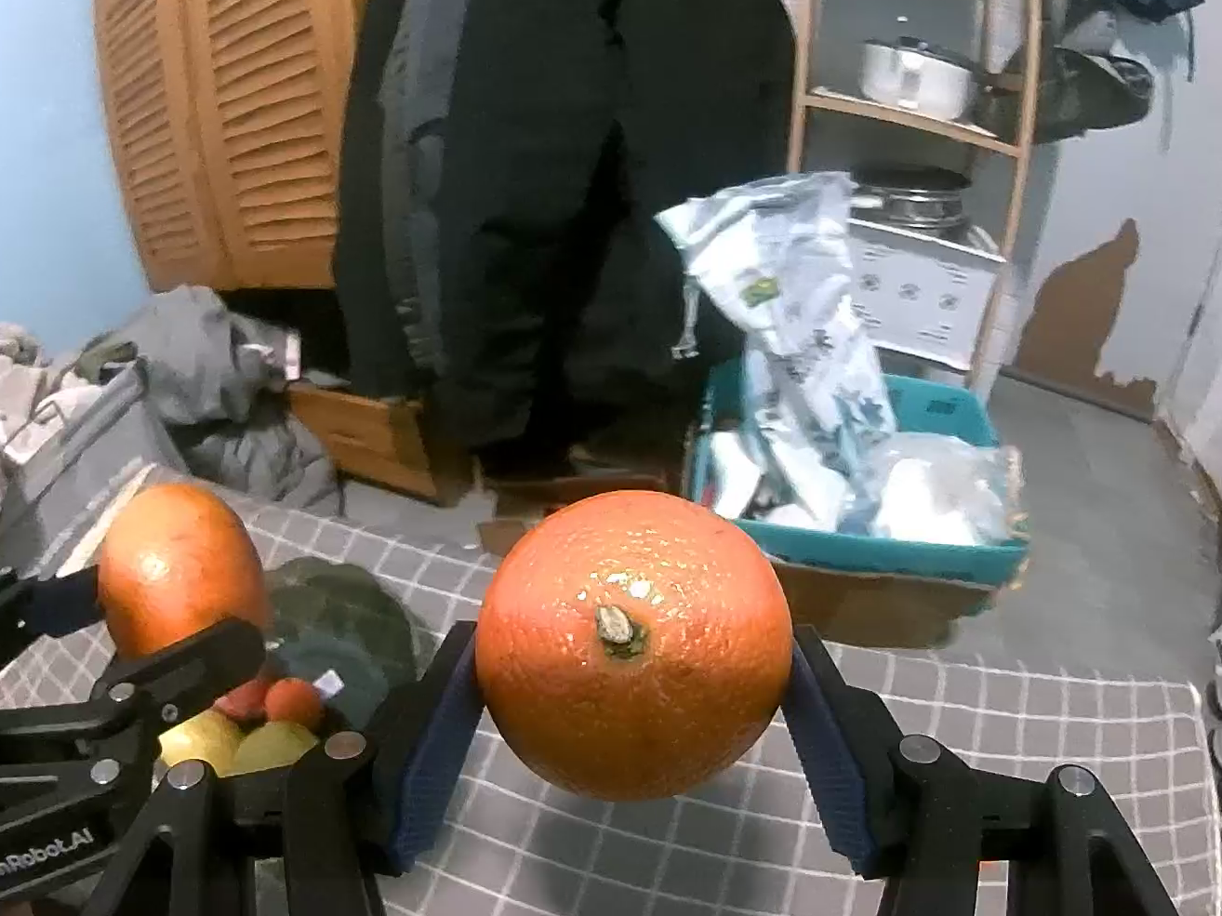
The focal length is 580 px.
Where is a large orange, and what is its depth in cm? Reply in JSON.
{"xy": [633, 638], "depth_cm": 8.8}
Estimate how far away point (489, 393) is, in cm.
60.6
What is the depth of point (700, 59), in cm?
46.8
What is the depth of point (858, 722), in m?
0.08
